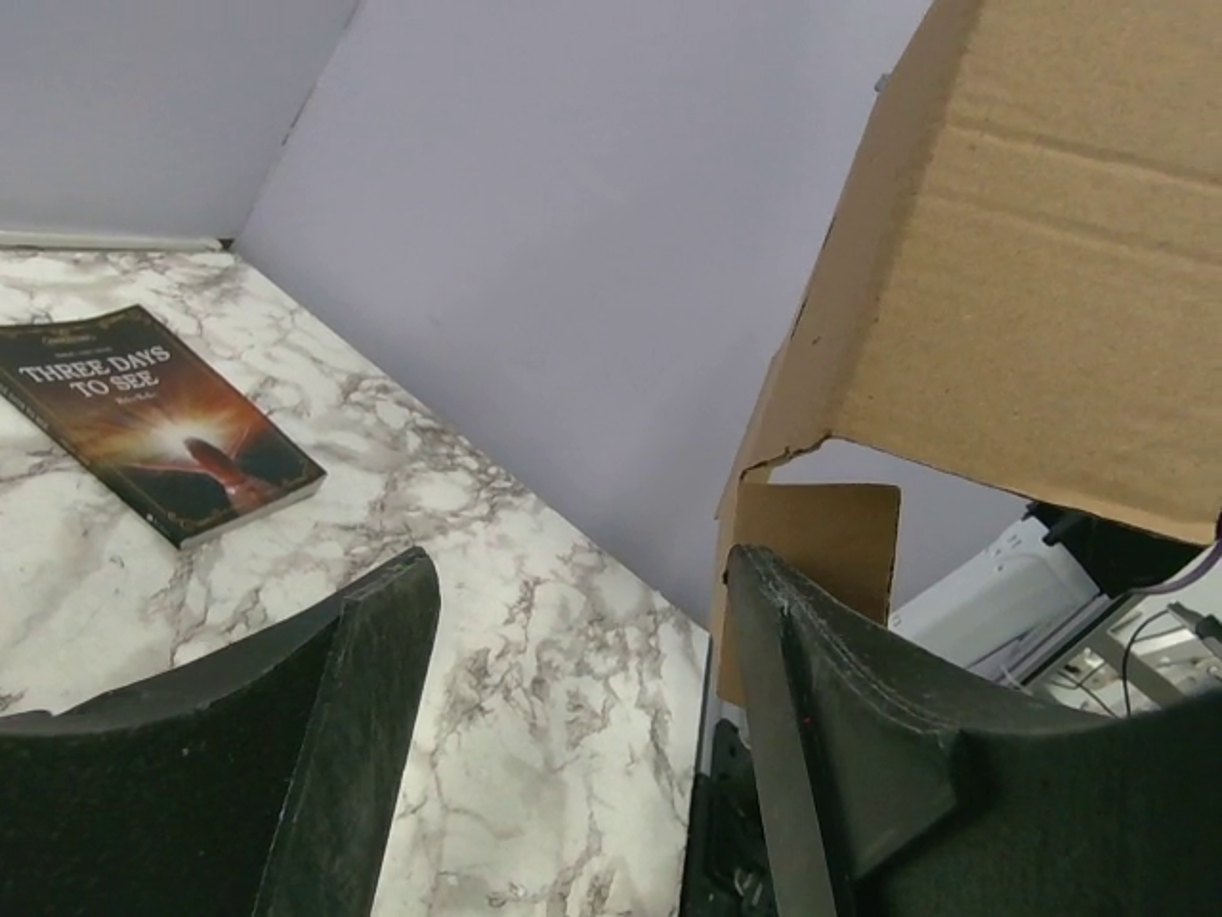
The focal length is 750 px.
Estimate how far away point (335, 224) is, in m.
0.873
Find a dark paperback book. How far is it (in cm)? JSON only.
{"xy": [153, 421], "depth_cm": 52.7}
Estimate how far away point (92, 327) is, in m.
0.560
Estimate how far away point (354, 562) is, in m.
0.568
